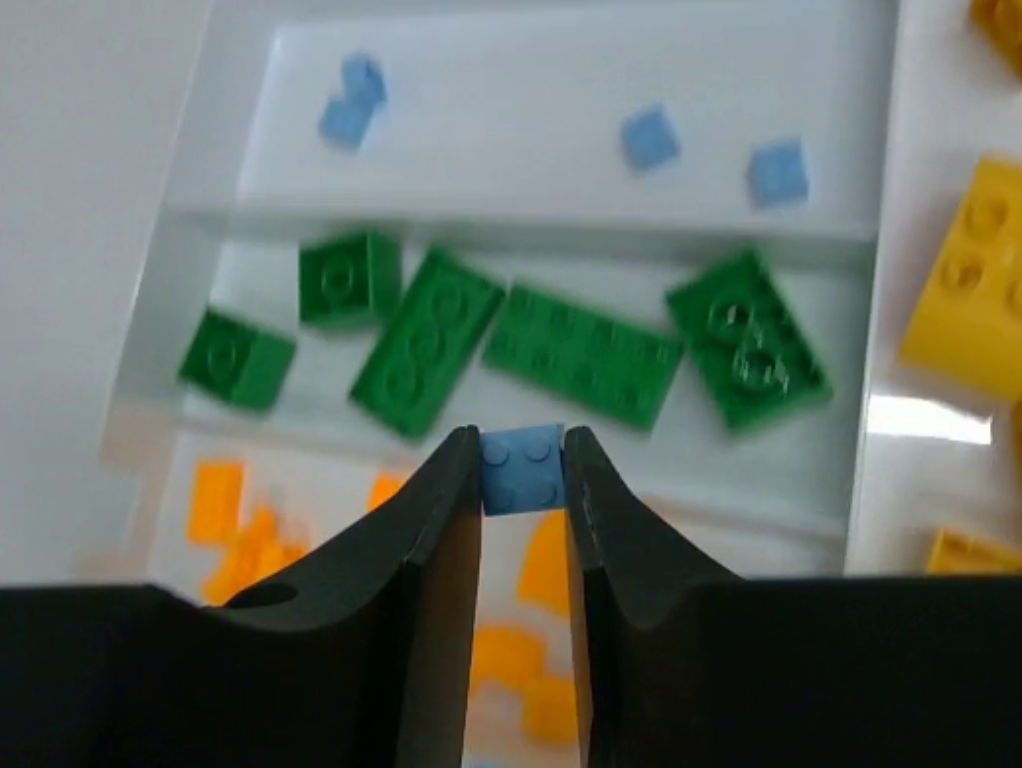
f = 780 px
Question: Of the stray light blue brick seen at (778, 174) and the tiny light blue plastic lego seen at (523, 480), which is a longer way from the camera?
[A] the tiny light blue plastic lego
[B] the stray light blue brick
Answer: [B] the stray light blue brick

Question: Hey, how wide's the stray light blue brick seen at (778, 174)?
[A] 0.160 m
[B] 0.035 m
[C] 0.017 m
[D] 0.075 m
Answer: [C] 0.017 m

